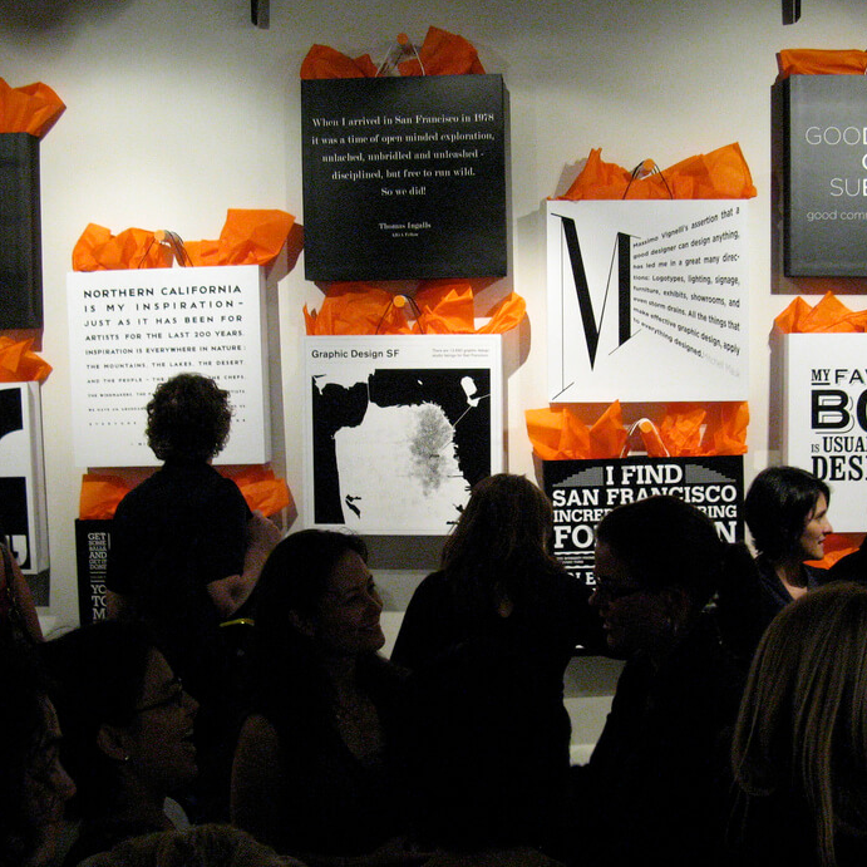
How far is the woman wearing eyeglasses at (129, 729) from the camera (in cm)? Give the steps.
Edges: (112, 620), (135, 838)
Real size ≈ 32.7 cm
Size in pixels = √((135 - 112)² + (838 - 620)²) = 219 px
Focal length ≈ 840 px
Depth = focal length × real size / size in pixels = 840 × 32.7 / 219 = 125.4 cm
